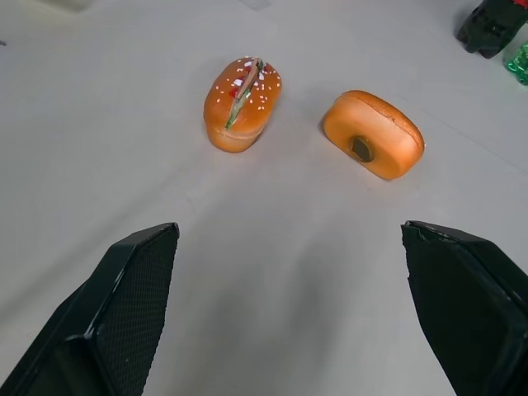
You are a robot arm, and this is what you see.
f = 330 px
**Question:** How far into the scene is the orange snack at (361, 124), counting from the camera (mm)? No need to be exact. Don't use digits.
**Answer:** two hundred forty-six millimetres

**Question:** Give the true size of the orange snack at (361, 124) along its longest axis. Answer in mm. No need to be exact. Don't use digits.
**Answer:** seventy-seven millimetres

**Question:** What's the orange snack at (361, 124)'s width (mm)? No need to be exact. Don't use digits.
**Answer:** forty-seven millimetres

